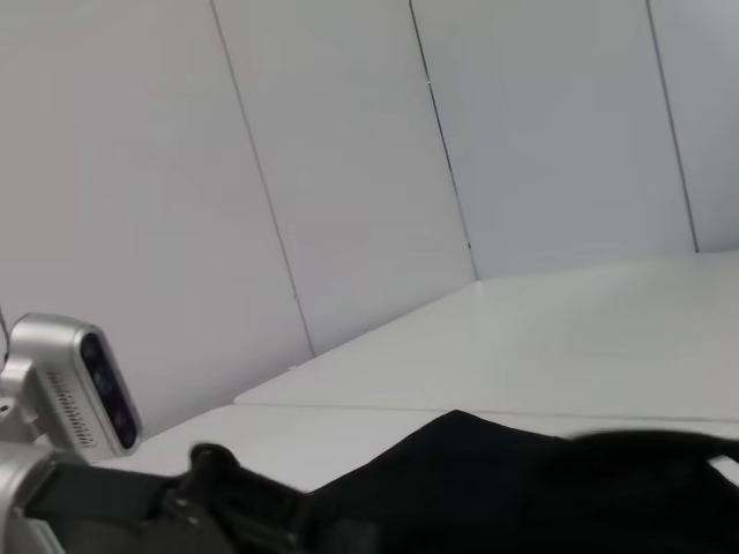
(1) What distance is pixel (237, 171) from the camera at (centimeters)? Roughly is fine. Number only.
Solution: 101
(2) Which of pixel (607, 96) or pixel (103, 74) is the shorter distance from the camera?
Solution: pixel (103, 74)
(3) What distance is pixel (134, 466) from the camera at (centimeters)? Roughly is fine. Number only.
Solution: 74
